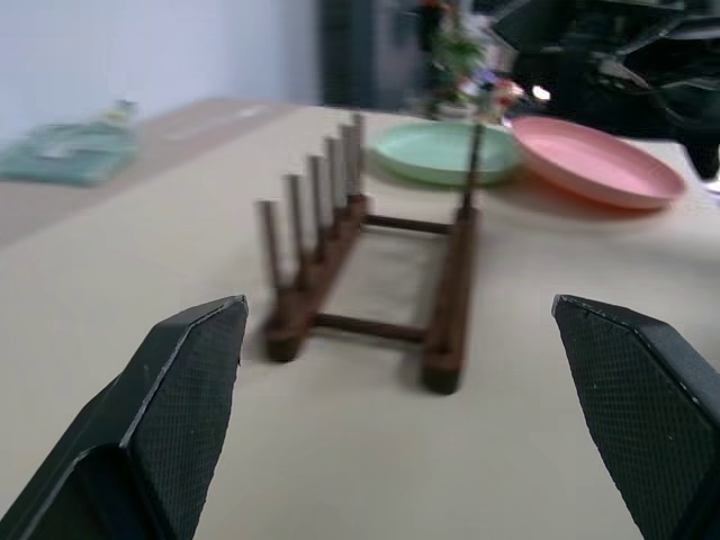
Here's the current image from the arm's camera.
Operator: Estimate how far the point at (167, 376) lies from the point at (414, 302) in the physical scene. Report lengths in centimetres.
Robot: 25.3 centimetres
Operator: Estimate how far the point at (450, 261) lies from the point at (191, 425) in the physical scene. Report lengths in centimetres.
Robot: 25.3 centimetres
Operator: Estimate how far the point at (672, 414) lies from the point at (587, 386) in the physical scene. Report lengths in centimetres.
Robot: 2.4 centimetres
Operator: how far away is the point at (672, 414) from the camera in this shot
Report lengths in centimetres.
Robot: Somewhere near 6.4 centimetres.
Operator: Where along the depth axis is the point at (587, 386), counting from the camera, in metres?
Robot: The point at (587, 386) sits about 0.089 metres away.
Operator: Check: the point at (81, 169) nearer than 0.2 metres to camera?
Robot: no
